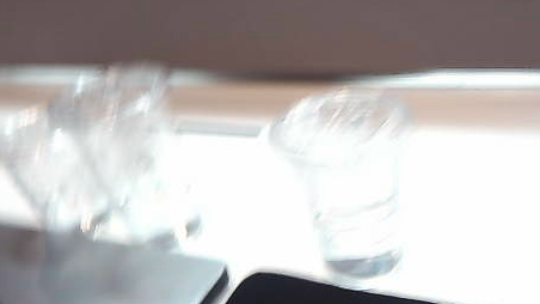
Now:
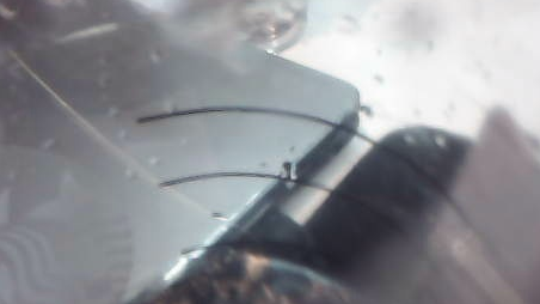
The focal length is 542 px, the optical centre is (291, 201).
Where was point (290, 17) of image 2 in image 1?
[194, 228]
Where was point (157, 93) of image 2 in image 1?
[133, 288]
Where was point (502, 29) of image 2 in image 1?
[301, 213]
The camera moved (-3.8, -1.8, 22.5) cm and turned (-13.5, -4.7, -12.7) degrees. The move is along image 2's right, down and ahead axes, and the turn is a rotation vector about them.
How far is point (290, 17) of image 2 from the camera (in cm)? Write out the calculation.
Same point in image 1: (194, 228)
Lens distortion: small
Without the rotation = (194, 228) rotated by (13.5, 4.7, 12.7) degrees = (248, 83)
Disparity in y = 83 − 17 = 66 px
Pixels from centre = 83 − 201 = -118 px
Depth = (focal length × move down − pixels from centre × move ahead) ÷ disparity = (542 × (-1.8) − (-118) × 22.5) ÷ 66 = (-975.6 − (-2655)) ÷ 66 = 1679.4 ÷ 66 = 25.4 cm
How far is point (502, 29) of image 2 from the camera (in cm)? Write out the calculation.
Same point in image 1: (301, 213)
Lens distortion: small
Without the rotation = (301, 213) rotated by (13.5, 4.7, 12.7) degrees = (358, 91)
Disparity in x = 358 − 502 = -144 px
Pixels from centre = 358 − 291 = 67 px
Depth = (focal length × move right − pixels from centre × move ahead) ÷ disparity = (542 × (-3.8) − 67 × 22.5) ÷ (-144) = (-2059.6 − 1507.5) ÷ (-144) = -3567.1 ÷ (-144) = 24.8 cm
